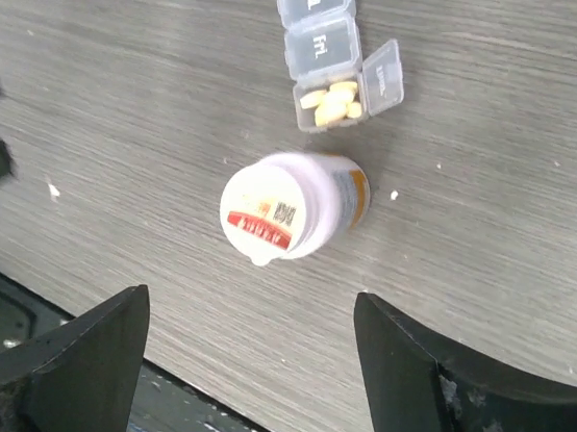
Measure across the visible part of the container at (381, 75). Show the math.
Real span ≈ 3.1 cm
Edge pixels: (342, 70), (364, 120)
Span in the image = √((364 - 342)² + (120 - 70)²) = 55 px
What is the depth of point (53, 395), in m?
0.08
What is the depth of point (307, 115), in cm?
26.3
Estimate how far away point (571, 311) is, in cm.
23.9
